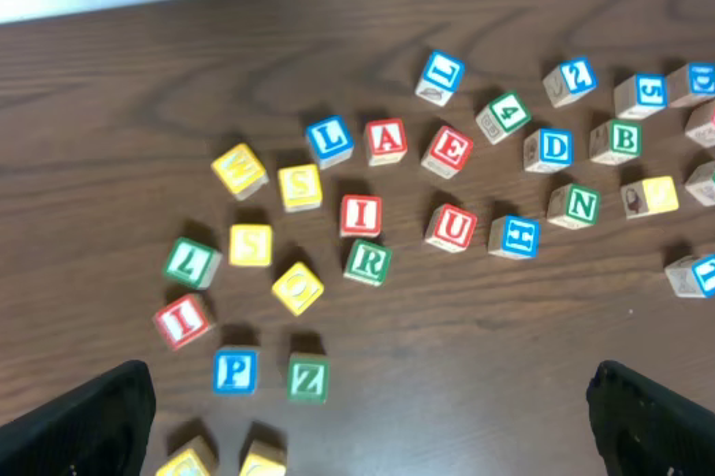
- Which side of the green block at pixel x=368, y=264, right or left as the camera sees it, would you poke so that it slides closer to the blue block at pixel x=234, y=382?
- Right.
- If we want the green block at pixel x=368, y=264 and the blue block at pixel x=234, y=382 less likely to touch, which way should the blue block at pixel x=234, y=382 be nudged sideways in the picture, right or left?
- Left.
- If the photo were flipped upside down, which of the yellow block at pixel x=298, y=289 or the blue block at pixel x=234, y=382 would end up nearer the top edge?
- The blue block.
